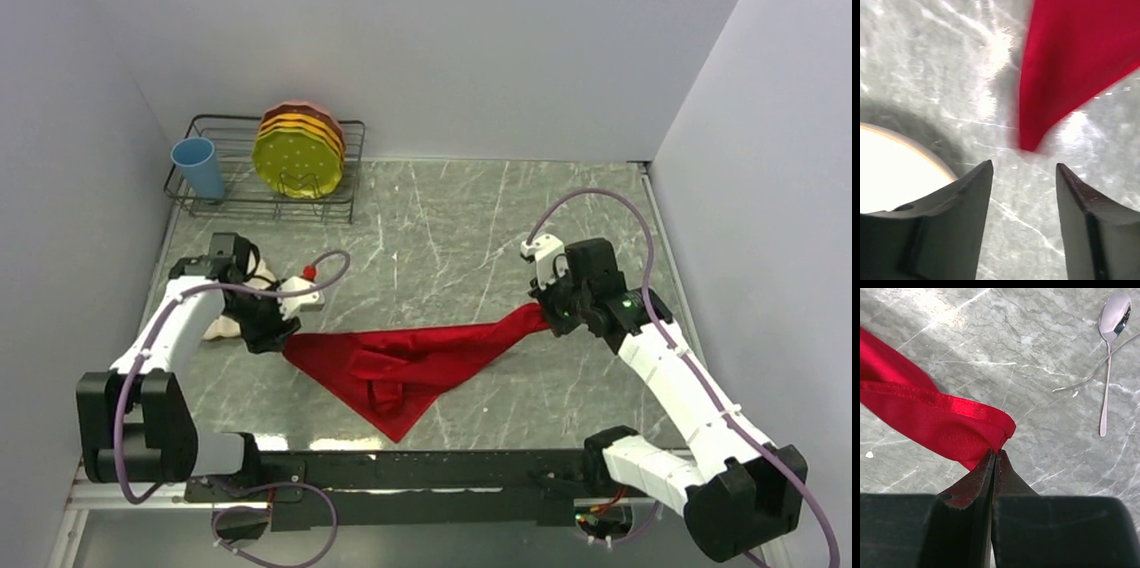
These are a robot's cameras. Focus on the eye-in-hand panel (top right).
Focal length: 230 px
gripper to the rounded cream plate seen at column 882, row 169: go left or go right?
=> left
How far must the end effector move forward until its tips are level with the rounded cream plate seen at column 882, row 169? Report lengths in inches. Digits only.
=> 1.3
